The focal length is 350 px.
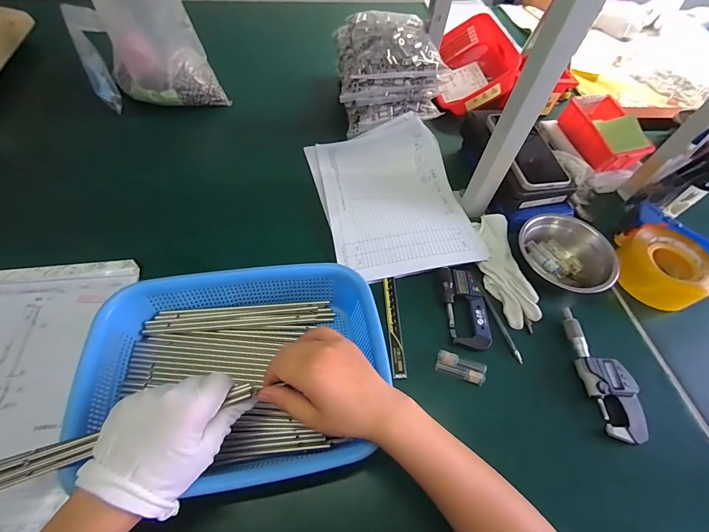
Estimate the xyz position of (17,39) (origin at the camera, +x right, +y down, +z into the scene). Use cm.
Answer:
(-62.4, -41.9, 64.2)

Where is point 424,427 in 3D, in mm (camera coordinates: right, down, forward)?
(60, 137, 294)

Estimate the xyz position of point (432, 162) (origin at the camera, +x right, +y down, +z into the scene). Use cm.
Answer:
(13.4, -17.8, 59.8)

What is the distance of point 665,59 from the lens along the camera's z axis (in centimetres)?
85.8

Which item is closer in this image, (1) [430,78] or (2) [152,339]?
(2) [152,339]

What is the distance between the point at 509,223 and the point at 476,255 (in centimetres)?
8.7

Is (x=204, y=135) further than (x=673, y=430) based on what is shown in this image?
Yes

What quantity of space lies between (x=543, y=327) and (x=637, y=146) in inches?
15.87

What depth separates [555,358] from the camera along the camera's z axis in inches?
16.84

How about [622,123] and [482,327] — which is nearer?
[482,327]

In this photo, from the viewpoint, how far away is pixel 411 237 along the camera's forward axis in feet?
1.655

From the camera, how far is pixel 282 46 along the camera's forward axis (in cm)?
88.2

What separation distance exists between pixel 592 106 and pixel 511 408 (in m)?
0.589

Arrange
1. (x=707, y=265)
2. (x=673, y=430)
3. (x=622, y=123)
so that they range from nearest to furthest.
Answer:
1. (x=673, y=430)
2. (x=707, y=265)
3. (x=622, y=123)

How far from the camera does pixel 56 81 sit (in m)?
0.733

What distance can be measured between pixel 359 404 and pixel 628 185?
0.601m

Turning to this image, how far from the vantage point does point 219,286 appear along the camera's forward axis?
400mm

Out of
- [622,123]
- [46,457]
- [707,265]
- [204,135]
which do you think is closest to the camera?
[46,457]

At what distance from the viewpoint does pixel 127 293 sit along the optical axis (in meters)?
0.364

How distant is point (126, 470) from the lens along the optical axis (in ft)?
0.808

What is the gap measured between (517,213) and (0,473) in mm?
619

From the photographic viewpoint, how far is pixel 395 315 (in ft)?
1.481

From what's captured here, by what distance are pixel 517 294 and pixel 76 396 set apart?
1.618 ft
